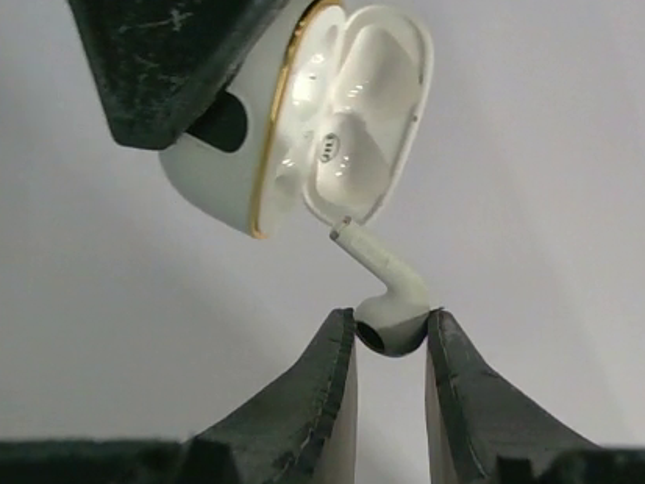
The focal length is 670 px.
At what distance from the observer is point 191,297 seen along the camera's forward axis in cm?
62.0

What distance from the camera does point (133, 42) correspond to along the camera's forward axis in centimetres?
12.0

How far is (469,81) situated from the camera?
0.603m

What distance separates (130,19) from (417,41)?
5.4 cm

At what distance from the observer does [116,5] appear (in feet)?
0.385

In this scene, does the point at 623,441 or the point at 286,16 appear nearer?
the point at 286,16

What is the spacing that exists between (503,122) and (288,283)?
0.246 meters

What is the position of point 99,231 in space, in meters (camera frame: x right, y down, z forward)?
(-0.195, -0.009, 0.616)

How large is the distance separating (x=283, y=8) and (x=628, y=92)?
0.577m

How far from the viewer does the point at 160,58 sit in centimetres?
12.0

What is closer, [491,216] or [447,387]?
[447,387]

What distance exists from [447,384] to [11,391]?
0.602 metres

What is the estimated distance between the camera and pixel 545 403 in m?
0.606

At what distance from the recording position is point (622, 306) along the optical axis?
23.80 inches

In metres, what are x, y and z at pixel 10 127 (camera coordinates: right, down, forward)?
(-0.268, -0.100, 0.612)

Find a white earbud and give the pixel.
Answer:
(395, 289)

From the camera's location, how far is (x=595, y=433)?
607mm

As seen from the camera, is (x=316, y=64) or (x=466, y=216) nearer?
(x=316, y=64)
